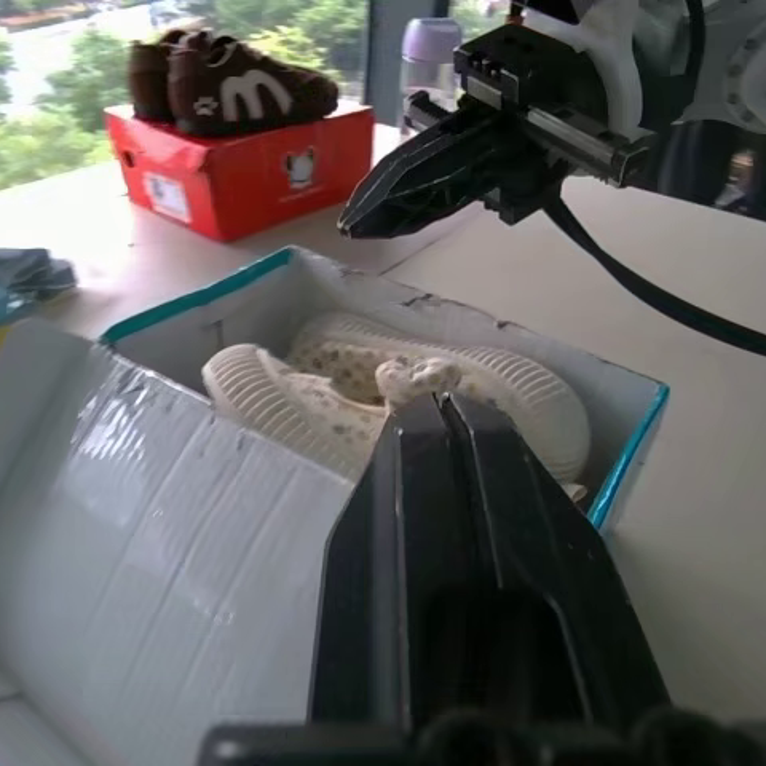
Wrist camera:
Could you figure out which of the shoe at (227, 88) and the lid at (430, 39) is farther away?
lid

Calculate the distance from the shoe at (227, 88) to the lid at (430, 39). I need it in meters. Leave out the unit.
0.258

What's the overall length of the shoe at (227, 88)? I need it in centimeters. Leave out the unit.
13.3

